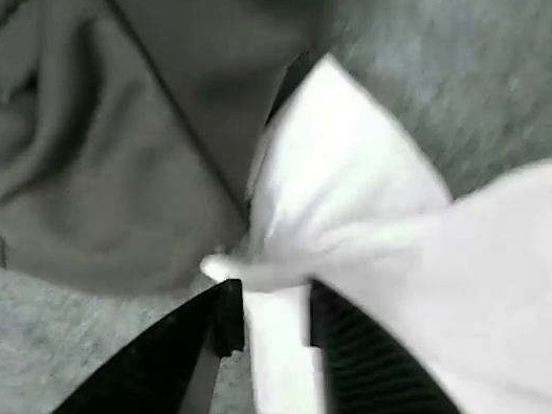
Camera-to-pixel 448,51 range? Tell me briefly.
Looking through the camera, pixel 448,51 is about 14.6 cm away.

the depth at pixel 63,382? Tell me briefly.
Pixel 63,382 has a depth from the camera of 18.1 cm.

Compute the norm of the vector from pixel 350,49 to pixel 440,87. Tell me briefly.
The segment joining pixel 350,49 and pixel 440,87 has a length of 3.0 cm.

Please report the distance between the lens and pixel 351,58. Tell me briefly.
Measured from the camera, pixel 351,58 is 14.7 cm away.

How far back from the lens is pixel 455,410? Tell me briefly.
The distance between the lens and pixel 455,410 is 8.3 cm.

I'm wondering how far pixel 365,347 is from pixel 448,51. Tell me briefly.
The real-world distance between pixel 448,51 and pixel 365,347 is approximately 9.4 cm.

